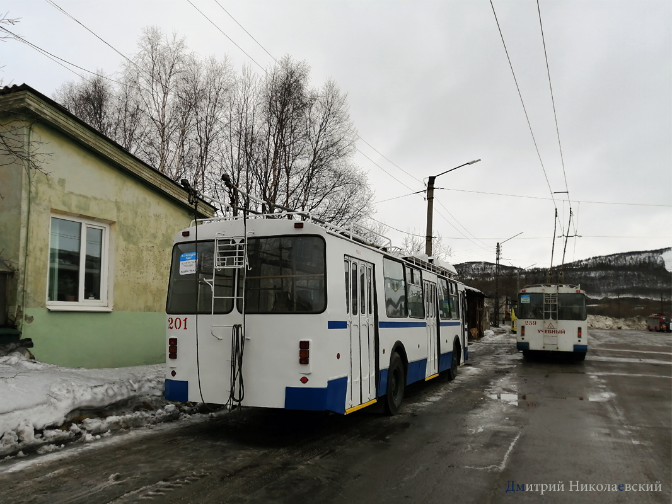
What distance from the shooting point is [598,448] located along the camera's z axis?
707 cm

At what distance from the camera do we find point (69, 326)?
9.76 meters

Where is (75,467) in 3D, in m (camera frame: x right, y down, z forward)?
(-2.82, 2.33, 5.51)

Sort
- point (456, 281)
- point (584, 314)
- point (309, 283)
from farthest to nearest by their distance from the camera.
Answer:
point (584, 314), point (456, 281), point (309, 283)

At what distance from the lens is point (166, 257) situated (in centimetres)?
1252

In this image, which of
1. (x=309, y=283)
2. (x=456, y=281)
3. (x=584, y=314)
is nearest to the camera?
(x=309, y=283)

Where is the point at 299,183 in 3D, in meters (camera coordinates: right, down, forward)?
(-1.69, -3.19, 23.70)

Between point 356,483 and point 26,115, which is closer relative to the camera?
point 356,483

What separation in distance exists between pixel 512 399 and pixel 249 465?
7.29m

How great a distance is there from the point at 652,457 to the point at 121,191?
10.7 metres

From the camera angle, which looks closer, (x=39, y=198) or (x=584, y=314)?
(x=39, y=198)

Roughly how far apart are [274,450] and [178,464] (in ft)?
4.05

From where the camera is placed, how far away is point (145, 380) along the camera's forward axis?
873 cm

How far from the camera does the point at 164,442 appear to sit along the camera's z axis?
262 inches

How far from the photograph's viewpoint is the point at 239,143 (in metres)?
24.0

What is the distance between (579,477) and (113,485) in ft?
16.3

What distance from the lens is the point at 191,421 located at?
8.09 metres

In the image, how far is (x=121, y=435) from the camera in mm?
6961

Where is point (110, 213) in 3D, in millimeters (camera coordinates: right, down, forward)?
(-4842, -831, 10898)

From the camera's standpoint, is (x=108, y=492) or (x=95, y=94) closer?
(x=108, y=492)

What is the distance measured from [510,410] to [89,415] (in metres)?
7.39

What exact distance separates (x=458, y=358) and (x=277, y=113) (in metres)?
14.2

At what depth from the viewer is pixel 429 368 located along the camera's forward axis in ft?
38.4
